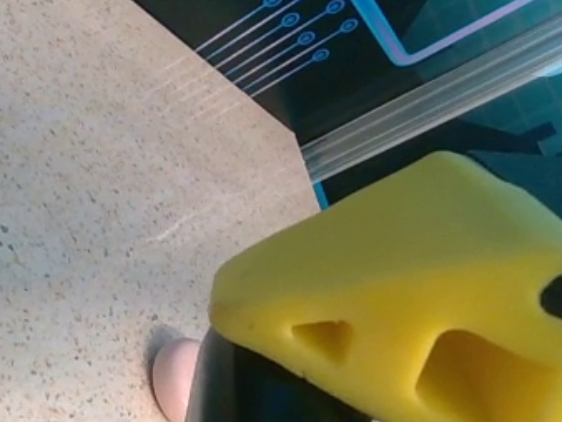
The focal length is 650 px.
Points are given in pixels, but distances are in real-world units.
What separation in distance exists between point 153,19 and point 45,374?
0.37 meters

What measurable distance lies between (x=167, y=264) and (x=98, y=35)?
17.3 cm

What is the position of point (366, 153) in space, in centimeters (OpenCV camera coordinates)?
(10.2, -7.0, 82.5)

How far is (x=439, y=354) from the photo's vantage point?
7.1cm

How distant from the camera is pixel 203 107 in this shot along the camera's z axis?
0.57 m

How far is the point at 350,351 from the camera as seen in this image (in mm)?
67

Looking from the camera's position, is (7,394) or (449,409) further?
(7,394)

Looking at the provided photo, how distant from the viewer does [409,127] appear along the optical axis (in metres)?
0.81

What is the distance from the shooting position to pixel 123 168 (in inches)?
15.57

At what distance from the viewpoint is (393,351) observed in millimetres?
65

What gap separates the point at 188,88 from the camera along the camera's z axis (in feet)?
1.82

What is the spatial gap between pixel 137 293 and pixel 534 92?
580mm

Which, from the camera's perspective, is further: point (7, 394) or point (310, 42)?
point (310, 42)

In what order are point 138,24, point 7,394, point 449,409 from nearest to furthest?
point 449,409, point 7,394, point 138,24

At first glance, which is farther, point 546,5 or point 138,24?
point 546,5

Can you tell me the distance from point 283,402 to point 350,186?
777 mm

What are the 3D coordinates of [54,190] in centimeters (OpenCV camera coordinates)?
(-11.7, -1.1, 32.1)

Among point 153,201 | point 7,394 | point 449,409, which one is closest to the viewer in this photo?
point 449,409

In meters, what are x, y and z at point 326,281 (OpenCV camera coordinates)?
(0.004, 0.007, 0.068)

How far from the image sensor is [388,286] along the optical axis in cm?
6.4

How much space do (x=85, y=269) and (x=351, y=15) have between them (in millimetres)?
425

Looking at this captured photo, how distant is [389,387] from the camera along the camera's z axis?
2.62 inches

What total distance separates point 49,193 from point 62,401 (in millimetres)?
107
